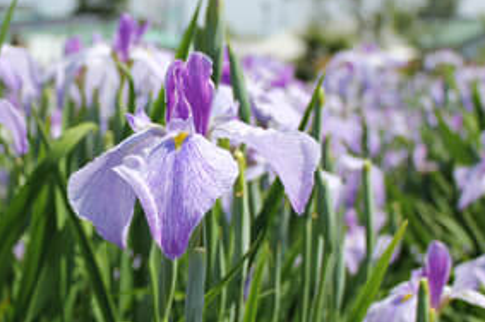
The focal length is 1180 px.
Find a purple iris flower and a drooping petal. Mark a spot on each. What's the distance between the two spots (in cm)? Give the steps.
Purple iris flower: at (184, 163), depth: about 62.1 cm
Drooping petal: at (179, 185), depth: about 60.9 cm
Difference across the image: about 1.2 cm
Depth difference = 62.1 - 60.9 = 1.2 cm
Distance = sqrt(difference across the image^2 + depth difference^2) = sqrt(1.2^2 + 1.2^2) = 1.7 cm
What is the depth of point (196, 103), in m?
0.674
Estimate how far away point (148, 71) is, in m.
1.183
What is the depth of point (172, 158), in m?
0.624
